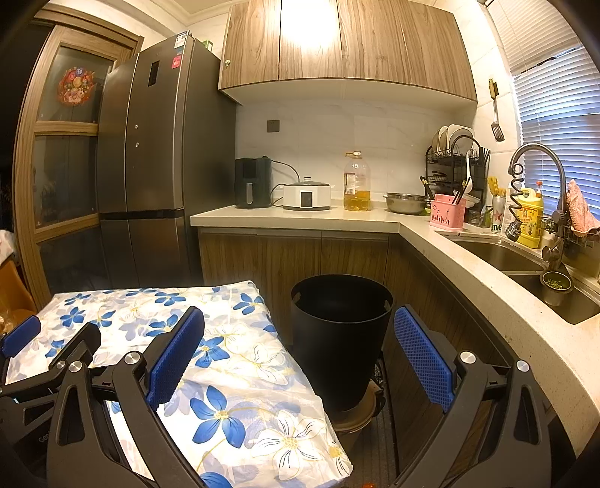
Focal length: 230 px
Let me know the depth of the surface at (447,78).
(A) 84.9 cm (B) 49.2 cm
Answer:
(A) 84.9 cm
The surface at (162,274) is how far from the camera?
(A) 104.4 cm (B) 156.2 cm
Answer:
(A) 104.4 cm
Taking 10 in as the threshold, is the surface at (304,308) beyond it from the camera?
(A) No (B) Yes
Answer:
(B) Yes
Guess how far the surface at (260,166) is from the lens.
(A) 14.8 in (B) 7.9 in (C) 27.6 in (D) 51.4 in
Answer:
(D) 51.4 in
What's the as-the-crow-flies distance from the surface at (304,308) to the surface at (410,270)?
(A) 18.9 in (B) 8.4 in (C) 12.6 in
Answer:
(A) 18.9 in
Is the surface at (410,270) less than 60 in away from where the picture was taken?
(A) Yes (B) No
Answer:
(A) Yes
